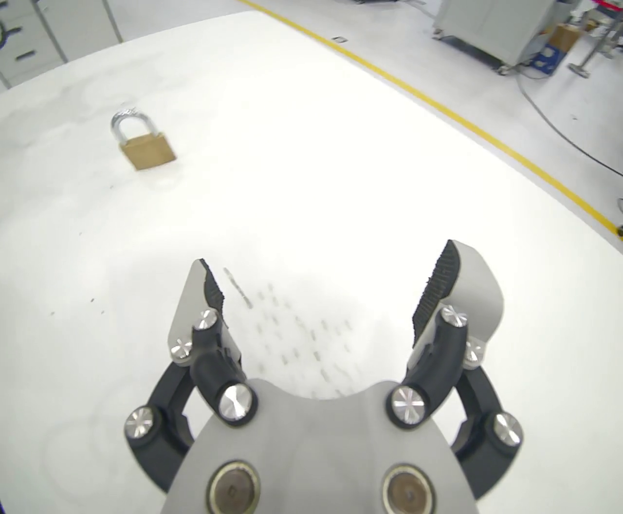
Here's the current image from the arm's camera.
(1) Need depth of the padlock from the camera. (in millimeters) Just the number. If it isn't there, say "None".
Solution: 238
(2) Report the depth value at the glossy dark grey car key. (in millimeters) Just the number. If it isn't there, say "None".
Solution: None
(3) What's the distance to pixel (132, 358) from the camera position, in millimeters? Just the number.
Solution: 161
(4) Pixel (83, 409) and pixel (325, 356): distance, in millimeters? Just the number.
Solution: 178
